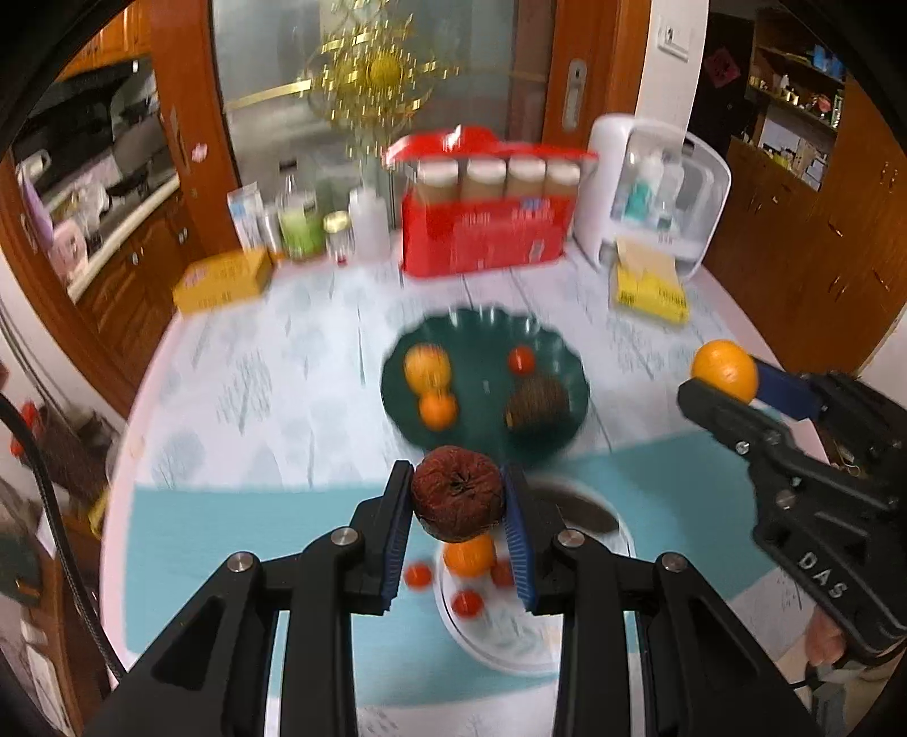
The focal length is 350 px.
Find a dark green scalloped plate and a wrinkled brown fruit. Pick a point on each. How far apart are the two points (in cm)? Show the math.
Dark green scalloped plate: pixel (477, 339), depth ≈ 45.6 cm
Wrinkled brown fruit: pixel (458, 490), depth ≈ 10.2 cm
Difference in the image plane ≈ 9.6 cm
Depth difference = 45.6 - 10.2 = 35.4 cm
Straight-line distance = sqrt(difference in the image plane^2 + depth difference^2) = sqrt(9.6^2 + 35.4^2) = 36.7 cm
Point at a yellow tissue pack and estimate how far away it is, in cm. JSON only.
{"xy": [644, 277], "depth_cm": 46.8}
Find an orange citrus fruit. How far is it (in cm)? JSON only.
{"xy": [470, 559], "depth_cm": 26.7}
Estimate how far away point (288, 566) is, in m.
0.07
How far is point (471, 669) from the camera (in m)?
0.23
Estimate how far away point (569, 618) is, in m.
0.06
